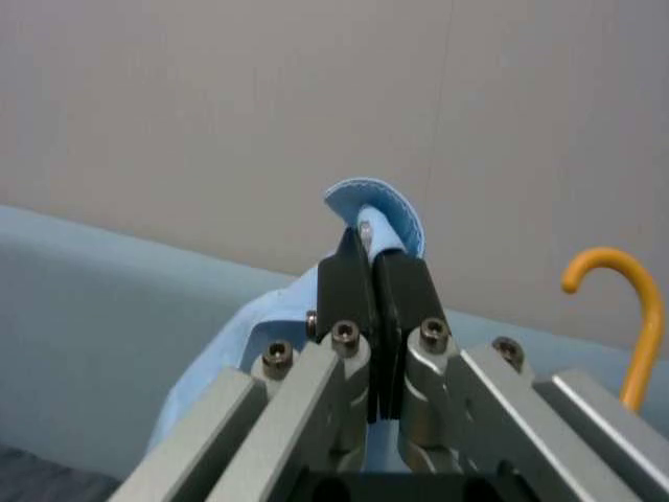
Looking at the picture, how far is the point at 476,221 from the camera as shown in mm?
652

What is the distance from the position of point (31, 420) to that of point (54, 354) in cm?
15.5

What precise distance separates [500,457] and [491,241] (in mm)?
647

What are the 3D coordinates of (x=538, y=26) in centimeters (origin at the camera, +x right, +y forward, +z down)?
(35.8, 57.9, -29.3)

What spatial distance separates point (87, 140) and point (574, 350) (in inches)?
41.01

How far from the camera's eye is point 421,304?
107mm

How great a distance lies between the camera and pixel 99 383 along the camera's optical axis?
71.8cm

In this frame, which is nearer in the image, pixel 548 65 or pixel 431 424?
pixel 431 424

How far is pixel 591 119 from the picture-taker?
0.59 m

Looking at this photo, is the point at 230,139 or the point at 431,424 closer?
the point at 431,424

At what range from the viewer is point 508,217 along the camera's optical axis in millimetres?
641

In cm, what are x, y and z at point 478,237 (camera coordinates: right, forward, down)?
(28.5, 65.7, -2.2)

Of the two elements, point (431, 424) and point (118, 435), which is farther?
point (118, 435)

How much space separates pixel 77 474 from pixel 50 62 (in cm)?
68.3

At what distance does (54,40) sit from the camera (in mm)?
730

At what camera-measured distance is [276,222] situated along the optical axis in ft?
2.37

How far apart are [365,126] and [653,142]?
493 millimetres

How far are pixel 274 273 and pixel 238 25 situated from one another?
374mm

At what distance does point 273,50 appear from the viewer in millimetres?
660

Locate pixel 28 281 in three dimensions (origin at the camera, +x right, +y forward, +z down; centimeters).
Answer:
(-64.5, 71.3, 4.6)

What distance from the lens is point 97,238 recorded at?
733 mm
